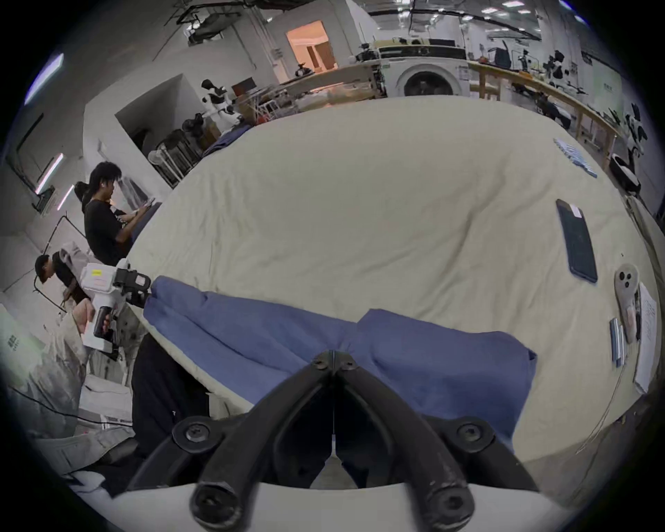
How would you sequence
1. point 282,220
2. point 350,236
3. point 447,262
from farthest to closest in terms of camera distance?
point 282,220 → point 350,236 → point 447,262

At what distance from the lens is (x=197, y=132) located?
306.7cm

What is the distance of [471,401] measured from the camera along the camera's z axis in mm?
131

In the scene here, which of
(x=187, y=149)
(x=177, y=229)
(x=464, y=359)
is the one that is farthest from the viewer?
(x=187, y=149)

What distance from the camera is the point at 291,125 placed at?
718mm

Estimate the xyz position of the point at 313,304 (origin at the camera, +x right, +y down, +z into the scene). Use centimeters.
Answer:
(-2.5, 5.0, 25.0)

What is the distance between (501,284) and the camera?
0.602 feet

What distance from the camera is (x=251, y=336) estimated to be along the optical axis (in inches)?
8.77

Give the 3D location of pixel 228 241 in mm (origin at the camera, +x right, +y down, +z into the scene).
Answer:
(-217, -51, 373)

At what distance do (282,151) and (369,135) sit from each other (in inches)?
10.97

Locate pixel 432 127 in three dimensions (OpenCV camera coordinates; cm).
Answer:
(27.5, -37.9, 40.8)

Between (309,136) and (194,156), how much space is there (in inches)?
199.98

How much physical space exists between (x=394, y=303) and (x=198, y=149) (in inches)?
218.74

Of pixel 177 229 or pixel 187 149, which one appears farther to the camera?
pixel 187 149

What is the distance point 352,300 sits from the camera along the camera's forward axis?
0.24 m

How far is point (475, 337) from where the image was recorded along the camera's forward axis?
16.7cm

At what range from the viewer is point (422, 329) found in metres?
0.19

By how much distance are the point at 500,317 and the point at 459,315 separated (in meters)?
0.05

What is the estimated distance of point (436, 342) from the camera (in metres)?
0.18

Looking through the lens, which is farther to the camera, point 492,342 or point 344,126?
point 344,126

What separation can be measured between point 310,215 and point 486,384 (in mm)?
351

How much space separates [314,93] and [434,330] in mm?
2336

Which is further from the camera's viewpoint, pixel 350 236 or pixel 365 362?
pixel 350 236
